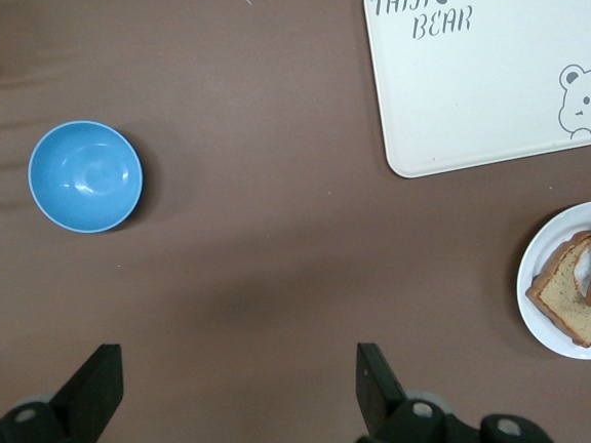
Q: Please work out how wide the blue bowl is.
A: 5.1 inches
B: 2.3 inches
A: A
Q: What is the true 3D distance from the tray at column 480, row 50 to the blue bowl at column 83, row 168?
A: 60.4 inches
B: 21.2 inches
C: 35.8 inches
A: B
